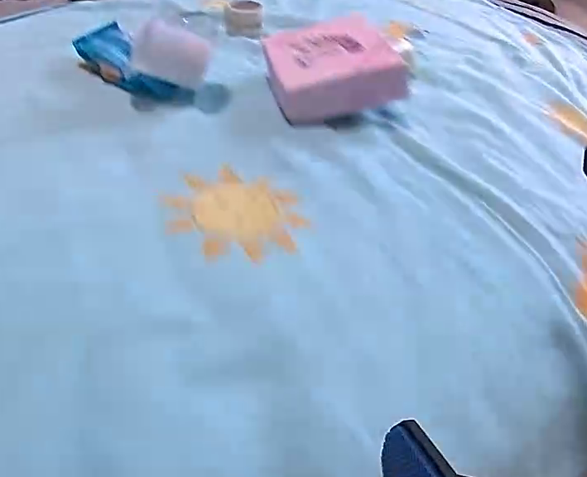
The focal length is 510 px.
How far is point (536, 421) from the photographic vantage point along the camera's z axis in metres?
0.17

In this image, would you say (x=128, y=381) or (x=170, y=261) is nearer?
(x=128, y=381)

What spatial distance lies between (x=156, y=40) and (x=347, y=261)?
175mm

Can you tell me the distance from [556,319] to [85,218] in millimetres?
208

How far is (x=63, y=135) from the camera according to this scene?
0.26m

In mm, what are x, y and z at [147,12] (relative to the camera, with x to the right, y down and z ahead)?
(-130, -222, 448)

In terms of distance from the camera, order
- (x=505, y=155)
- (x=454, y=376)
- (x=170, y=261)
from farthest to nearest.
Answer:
(x=505, y=155) → (x=170, y=261) → (x=454, y=376)

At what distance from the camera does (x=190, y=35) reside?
28.7cm

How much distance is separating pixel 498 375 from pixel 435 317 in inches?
1.31

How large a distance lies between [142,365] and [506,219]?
18.5 centimetres

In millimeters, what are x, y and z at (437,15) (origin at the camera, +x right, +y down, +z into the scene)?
(192, -278, 583)

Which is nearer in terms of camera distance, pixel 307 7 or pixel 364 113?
pixel 364 113

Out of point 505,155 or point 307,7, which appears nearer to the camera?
point 505,155

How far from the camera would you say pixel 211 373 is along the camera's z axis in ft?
0.51

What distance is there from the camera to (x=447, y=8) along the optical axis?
25.36 inches

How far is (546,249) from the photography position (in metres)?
0.23

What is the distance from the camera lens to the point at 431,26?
524mm

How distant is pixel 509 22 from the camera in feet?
2.24

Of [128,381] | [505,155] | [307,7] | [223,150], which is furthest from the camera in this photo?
[307,7]

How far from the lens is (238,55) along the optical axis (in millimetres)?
370

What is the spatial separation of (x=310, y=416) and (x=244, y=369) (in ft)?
0.09

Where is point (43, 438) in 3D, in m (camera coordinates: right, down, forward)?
(-0.071, 0.059, 0.128)

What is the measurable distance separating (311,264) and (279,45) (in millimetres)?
179
